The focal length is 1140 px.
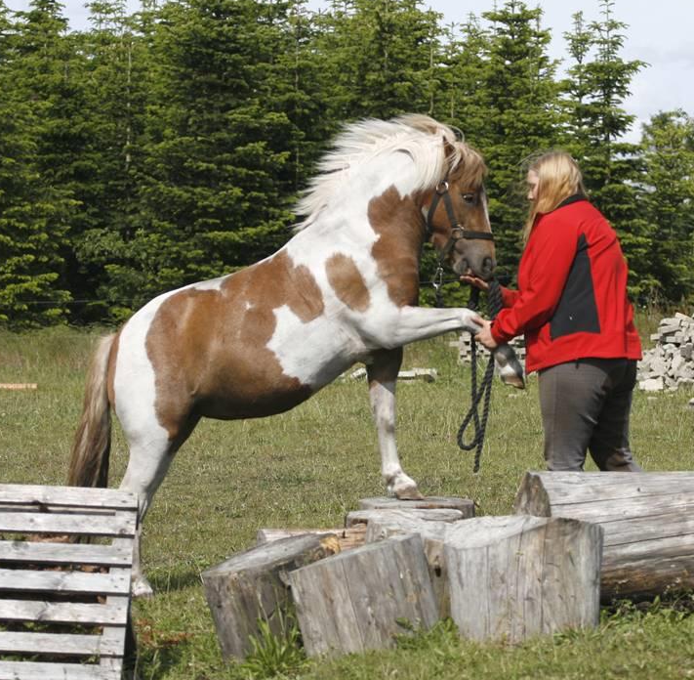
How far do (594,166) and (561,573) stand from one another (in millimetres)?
33607

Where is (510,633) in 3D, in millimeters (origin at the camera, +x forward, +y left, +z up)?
(5039, -718, -1293)

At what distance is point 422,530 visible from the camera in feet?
18.8

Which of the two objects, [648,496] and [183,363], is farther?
[183,363]

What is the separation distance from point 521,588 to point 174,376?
260 cm

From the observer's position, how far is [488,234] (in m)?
6.57

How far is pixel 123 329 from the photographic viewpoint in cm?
699

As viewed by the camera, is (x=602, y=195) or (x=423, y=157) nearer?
(x=423, y=157)

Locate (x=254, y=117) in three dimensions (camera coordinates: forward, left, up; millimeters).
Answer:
(37624, 3051, 7306)

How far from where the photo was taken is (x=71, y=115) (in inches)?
1726

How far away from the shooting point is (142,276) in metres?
39.9

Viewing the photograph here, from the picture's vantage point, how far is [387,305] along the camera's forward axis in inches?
251

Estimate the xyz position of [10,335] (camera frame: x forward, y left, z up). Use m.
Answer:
(27.81, 8.19, 0.11)

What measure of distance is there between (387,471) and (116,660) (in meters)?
2.31

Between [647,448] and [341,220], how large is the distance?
7.64m

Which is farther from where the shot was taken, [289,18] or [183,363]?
[289,18]

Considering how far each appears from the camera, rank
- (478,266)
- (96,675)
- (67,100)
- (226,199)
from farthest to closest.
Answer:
(67,100)
(226,199)
(478,266)
(96,675)

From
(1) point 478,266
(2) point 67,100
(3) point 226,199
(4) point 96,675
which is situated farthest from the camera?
(2) point 67,100

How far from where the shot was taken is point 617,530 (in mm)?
5536

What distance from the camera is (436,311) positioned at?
20.7 ft

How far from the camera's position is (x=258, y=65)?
38.2m

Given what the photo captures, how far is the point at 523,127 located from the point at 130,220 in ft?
47.3

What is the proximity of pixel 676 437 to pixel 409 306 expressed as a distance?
27.9 ft
